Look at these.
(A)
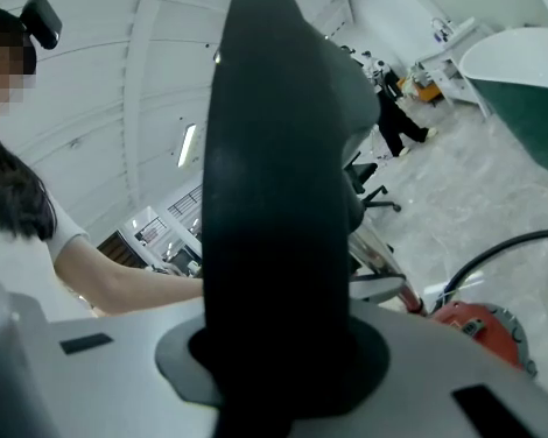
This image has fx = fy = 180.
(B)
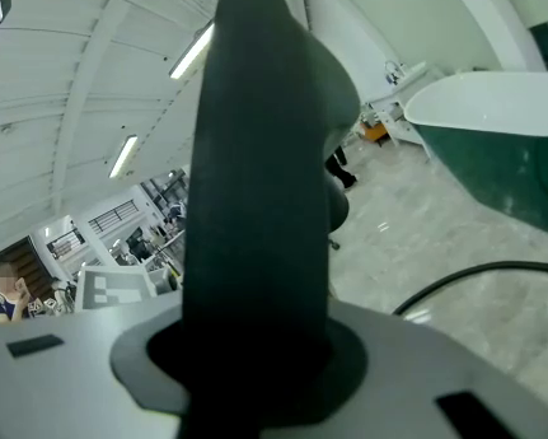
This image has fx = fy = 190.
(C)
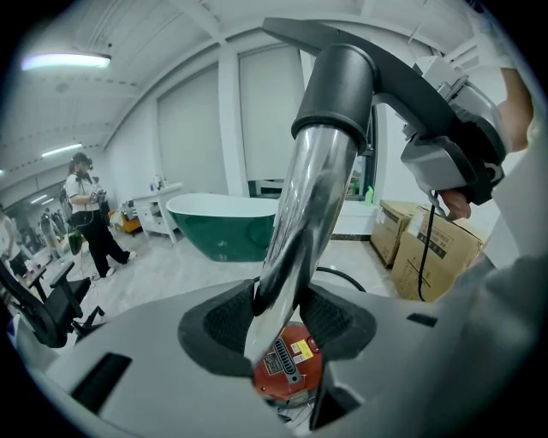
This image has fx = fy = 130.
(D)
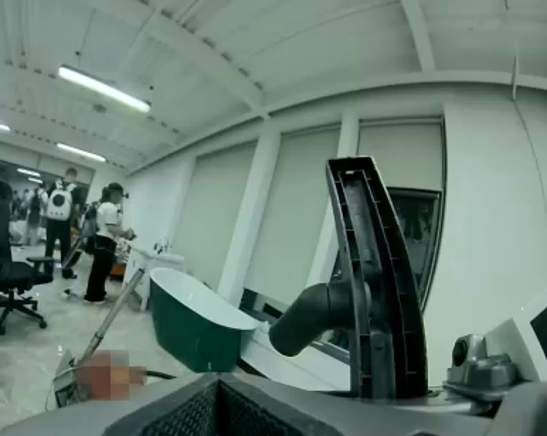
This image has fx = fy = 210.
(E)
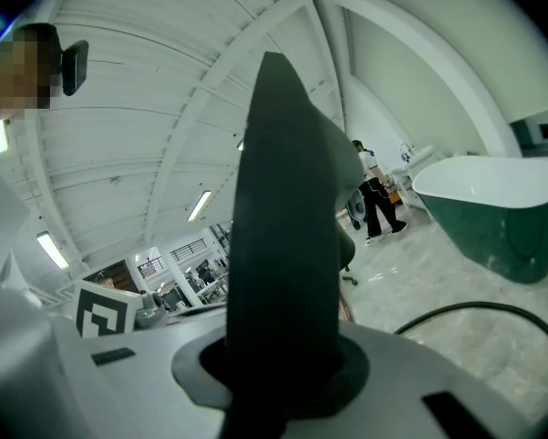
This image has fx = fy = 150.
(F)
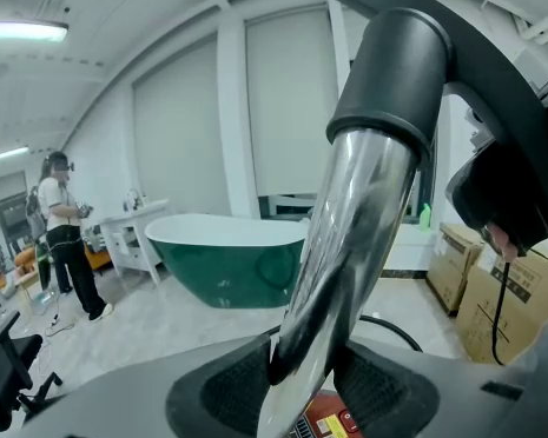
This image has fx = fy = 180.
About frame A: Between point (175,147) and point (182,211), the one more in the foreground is point (175,147).
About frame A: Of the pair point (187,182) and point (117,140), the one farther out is point (187,182).
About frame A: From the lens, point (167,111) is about 2.26 m away.
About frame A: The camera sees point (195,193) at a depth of 4.54 m.
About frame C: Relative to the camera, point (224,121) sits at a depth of 1.29 m.
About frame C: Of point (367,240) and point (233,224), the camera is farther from point (367,240).
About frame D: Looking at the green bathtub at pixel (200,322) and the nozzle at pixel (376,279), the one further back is the green bathtub.
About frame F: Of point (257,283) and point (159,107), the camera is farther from point (159,107).
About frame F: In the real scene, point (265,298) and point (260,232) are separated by 0.55 m, point to point.
